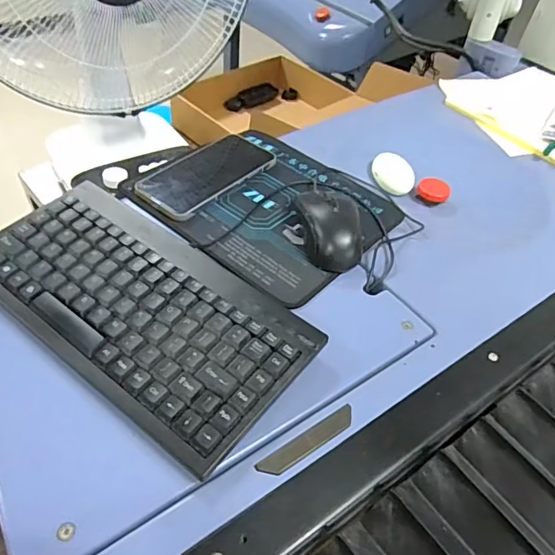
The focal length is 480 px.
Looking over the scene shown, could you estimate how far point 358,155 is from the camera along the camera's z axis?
0.634m

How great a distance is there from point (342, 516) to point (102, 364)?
7.92 inches

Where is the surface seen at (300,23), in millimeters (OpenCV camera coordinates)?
(65, -732, 1451)

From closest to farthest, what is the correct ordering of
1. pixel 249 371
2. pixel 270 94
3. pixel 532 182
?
pixel 249 371
pixel 532 182
pixel 270 94

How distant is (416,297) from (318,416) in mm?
167

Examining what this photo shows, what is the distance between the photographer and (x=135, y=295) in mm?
393

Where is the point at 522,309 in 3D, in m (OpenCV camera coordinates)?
(0.234, 0.032, 0.463)

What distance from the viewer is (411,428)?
0.360 metres

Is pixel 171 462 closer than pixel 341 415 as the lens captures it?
Yes

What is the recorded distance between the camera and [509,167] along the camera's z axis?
64.4 centimetres

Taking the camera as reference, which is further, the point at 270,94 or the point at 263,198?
the point at 270,94

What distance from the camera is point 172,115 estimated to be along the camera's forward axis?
1177 millimetres

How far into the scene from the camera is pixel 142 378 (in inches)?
13.35

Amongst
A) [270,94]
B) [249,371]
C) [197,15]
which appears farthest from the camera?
[270,94]

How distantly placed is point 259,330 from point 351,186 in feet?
0.861

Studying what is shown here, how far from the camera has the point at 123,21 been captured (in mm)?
864

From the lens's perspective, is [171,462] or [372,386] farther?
[372,386]

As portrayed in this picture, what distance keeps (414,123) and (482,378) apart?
41.5cm

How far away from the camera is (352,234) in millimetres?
470

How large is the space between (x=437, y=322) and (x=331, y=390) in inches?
5.17

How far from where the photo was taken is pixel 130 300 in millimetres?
389

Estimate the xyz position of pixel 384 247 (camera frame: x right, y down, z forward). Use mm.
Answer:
(109, -29, 493)

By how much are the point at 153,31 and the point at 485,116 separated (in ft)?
1.861
